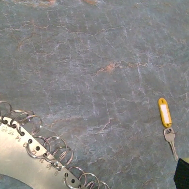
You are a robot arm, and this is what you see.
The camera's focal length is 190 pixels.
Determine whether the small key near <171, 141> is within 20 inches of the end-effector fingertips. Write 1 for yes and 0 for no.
1
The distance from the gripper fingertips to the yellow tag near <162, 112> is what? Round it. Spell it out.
Ten inches
